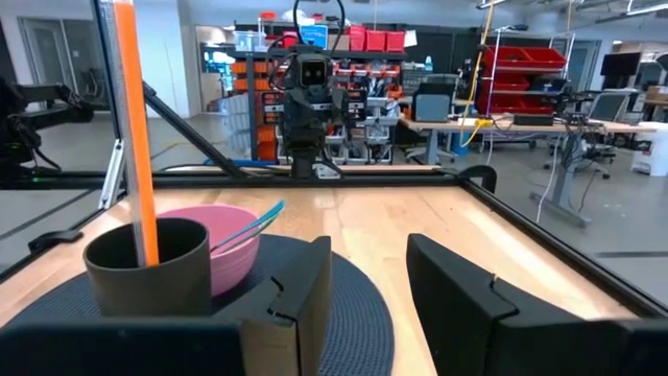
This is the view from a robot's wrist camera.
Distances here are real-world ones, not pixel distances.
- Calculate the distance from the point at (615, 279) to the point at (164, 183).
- Around 0.80 m.
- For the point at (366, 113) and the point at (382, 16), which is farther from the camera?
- The point at (382, 16) is the more distant one.
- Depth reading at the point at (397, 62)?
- It's 2.30 m away.
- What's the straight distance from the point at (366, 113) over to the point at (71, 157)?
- About 3.05 m apart.
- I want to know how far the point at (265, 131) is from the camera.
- It's about 2.87 m away.
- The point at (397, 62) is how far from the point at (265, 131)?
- I get 1.23 m.
